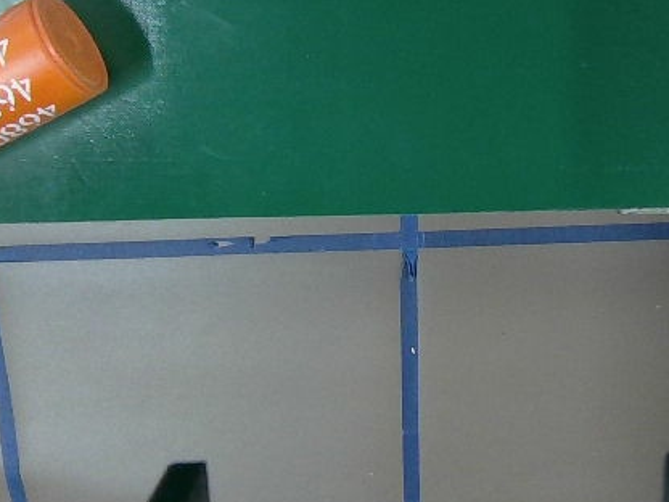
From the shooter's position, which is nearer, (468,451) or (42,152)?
(42,152)

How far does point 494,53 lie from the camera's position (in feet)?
1.065

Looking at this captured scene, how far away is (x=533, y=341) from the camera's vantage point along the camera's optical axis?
43.6 cm

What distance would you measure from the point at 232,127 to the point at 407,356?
0.588 feet

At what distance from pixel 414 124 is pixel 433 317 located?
5.46 inches

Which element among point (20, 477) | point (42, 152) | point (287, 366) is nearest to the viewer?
point (42, 152)

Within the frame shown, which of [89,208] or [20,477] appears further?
[20,477]

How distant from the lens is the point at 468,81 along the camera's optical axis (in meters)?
0.329

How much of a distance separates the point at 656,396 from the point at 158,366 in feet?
0.973

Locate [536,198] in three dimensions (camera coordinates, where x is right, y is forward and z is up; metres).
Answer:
(0.094, 0.343, 0.024)

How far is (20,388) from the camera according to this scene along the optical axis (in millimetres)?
461

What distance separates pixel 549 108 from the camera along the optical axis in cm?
33.1

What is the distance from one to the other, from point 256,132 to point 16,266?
18.4 cm

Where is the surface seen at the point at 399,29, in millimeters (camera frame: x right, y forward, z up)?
(29, 323, 97)

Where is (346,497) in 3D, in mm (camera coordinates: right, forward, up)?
(8, 475, -153)

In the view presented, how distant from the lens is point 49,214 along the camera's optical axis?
359 mm

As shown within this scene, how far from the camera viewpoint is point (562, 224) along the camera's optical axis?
412mm

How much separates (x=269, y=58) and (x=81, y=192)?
0.357 ft

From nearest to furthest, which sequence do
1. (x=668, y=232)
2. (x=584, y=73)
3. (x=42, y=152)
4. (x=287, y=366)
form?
(x=584, y=73), (x=42, y=152), (x=668, y=232), (x=287, y=366)

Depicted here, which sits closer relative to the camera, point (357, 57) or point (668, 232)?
point (357, 57)

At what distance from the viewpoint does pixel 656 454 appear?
1.495 feet

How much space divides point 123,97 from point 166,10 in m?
0.044

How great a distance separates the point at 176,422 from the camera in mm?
464
